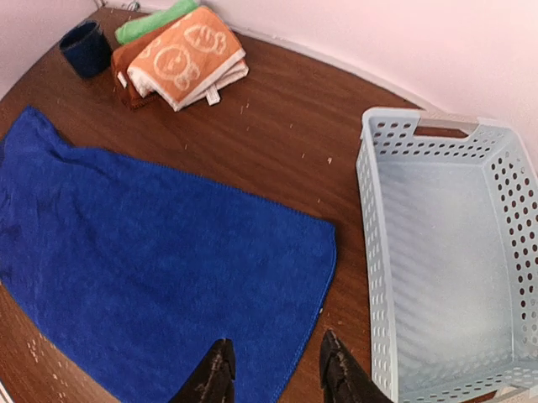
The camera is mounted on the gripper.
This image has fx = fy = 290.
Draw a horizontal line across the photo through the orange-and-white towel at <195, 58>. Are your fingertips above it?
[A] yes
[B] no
[B]
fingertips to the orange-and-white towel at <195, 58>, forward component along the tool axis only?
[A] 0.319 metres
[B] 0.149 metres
[A]
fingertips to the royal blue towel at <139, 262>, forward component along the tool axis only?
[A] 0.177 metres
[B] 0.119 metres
[A]
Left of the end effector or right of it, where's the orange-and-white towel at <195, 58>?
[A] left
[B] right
[A]
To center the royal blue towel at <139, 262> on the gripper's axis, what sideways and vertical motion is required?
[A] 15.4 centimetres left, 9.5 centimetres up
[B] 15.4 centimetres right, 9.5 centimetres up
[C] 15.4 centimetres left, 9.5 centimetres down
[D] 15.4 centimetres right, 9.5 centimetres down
[C]
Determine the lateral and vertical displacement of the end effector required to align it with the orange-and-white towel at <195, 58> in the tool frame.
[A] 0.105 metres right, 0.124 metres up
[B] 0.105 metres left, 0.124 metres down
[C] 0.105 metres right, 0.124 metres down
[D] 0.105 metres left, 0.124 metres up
[D]
